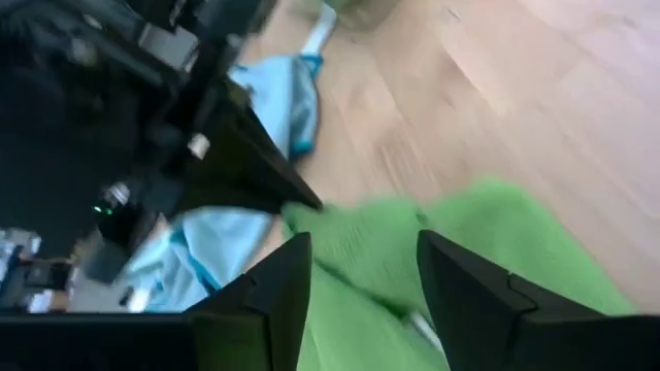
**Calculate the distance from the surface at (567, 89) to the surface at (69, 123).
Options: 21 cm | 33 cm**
21 cm

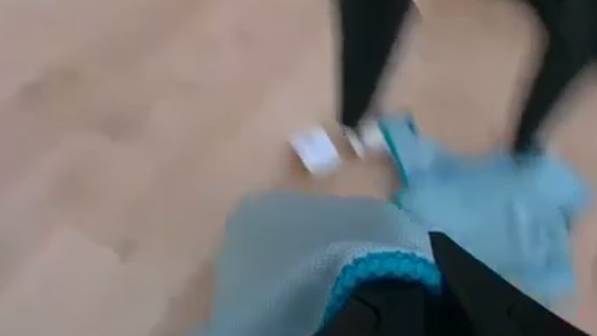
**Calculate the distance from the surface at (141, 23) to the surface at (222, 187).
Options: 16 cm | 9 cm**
16 cm

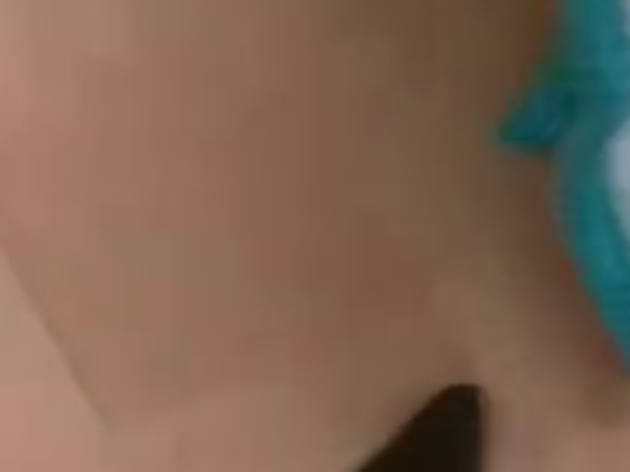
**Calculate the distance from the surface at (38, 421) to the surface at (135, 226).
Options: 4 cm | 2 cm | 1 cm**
2 cm

